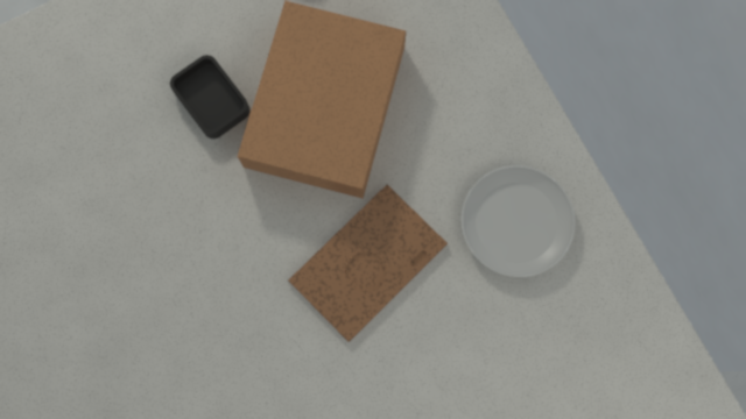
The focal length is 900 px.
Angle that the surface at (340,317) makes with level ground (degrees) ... 0
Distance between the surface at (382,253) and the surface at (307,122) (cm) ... 18
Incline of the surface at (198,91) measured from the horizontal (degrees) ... 0
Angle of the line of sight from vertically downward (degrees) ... 11
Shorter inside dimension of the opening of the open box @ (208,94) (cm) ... 6
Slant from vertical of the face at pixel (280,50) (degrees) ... 90
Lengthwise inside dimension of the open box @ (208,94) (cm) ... 8
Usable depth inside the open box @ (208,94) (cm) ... 2
